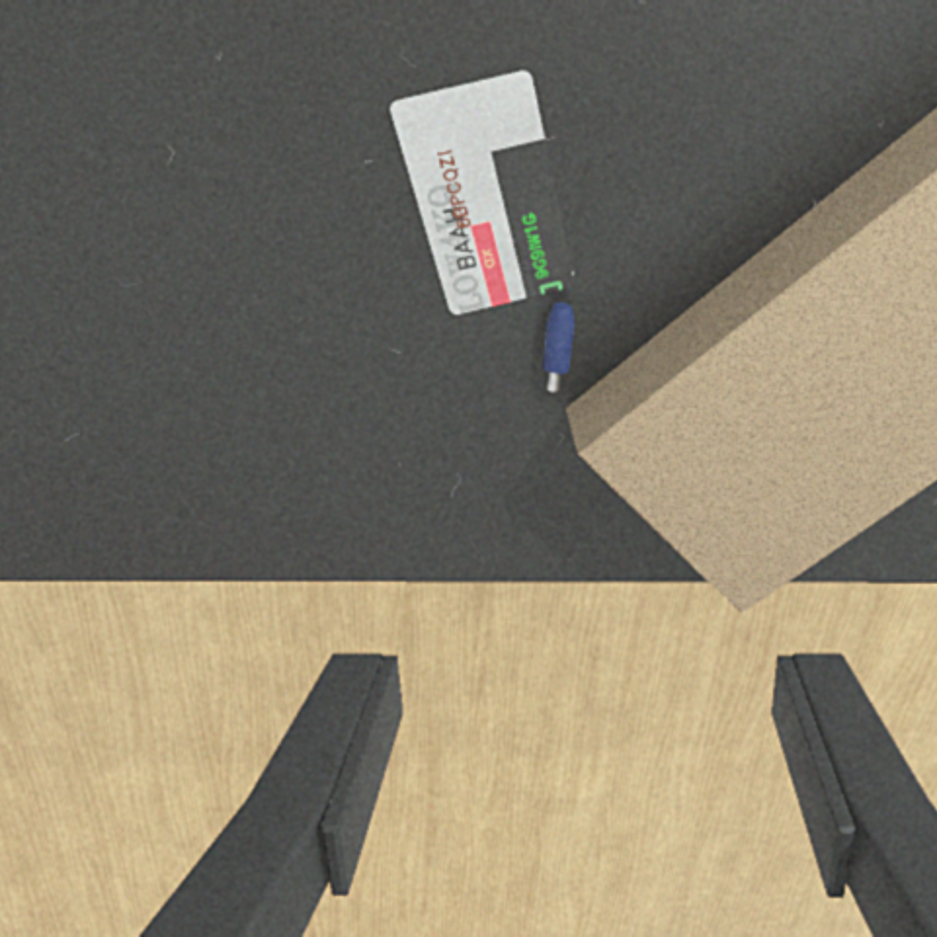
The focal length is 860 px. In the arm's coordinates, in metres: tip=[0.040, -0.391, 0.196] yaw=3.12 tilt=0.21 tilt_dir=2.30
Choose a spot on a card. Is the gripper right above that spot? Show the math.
Card: at (485, 190)
Going straight down, the gripper lands at: (490, 191)
Offset right in the image: about -0.002 m
Offset up in the image: about 0.000 m
Image right, in the arm's axes = (cos(yaw), sin(yaw)) = (cos(3.12), sin(3.12)) = (-1.000, 0.022)
Image up, in the arm's axes = (-sin(yaw), cos(yaw)) = (-0.022, -1.000)
Move = offset right * image right + offset up * image up = -0.002 * (-1.000, 0.022) + 0.000 * (-0.022, -1.000) = (0.002, 0.000) m
New position = tip + move = (0.040, -0.391) + (0.002, 0.000) = (0.042, -0.391) m
Length of the move = sqrt(0.002^2 + 0.000^2) = 0.002 m
Lined up (within 0.02 m)? 0.002 < 0.02, so yes
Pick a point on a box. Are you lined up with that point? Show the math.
Box: at (916, 307)
Going straight down, the gripper lands at: (490, 191)
Offset right in the image: about 0.167 m
Offset up in the image: about -0.041 m
Image right, in the arm's axes = (cos(yaw), sin(yaw)) = (cos(3.12), sin(3.12)) = (-1.000, 0.022)
Image up, in the arm's axes = (-sin(yaw), cos(yaw)) = (-0.022, -1.000)
Move = offset right * image right + offset up * image up = 0.167 * (-1.000, 0.022) + (-0.041) * (-0.022, -1.000) = (-0.166, 0.045) m
New position = tip + move = (0.040, -0.391) + (-0.166, 0.045) = (-0.126, -0.346) m
Length of the move = sqrt((-0.166)^2 + 0.045^2) = 0.172 m
Lined up (within 0.02 m)? 0.172 >= 0.02, so no
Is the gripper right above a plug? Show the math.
Plug: at (559, 344)
Going straight down, the gripper lands at: (490, 191)
Offset right in the image: about 0.025 m
Offset up in the image: about -0.062 m
Image right, in the arm's axes = (cos(yaw), sin(yaw)) = (cos(3.12), sin(3.12)) = (-1.000, 0.022)
Image up, in the arm's axes = (-sin(yaw), cos(yaw)) = (-0.022, -1.000)
Move = offset right * image right + offset up * image up = 0.025 * (-1.000, 0.022) + (-0.062) * (-0.022, -1.000) = (-0.024, 0.063) m
New position = tip + move = (0.040, -0.391) + (-0.024, 0.063) = (0.016, -0.328) m
Length of the move = sqrt((-0.024)^2 + 0.063^2) = 0.067 m
Lined up (within 0.02 m)? 0.067 >= 0.02, so no
